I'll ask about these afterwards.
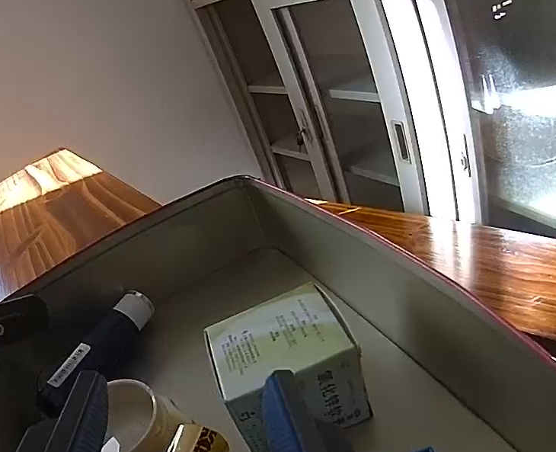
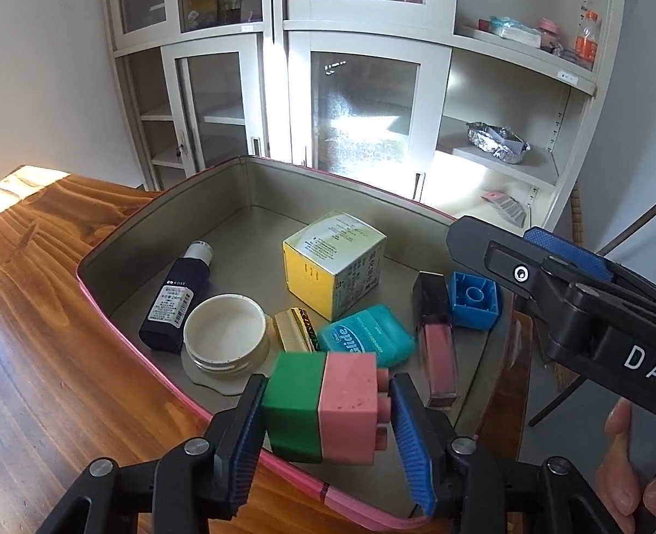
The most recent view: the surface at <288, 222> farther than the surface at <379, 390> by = 18.9 cm
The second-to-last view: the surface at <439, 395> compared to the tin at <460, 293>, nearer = the tin at <460, 293>
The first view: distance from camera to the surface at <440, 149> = 97.7 cm
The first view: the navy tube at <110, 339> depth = 23.4 cm
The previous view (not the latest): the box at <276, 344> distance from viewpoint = 16.8 cm
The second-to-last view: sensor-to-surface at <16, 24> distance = 115.7 cm
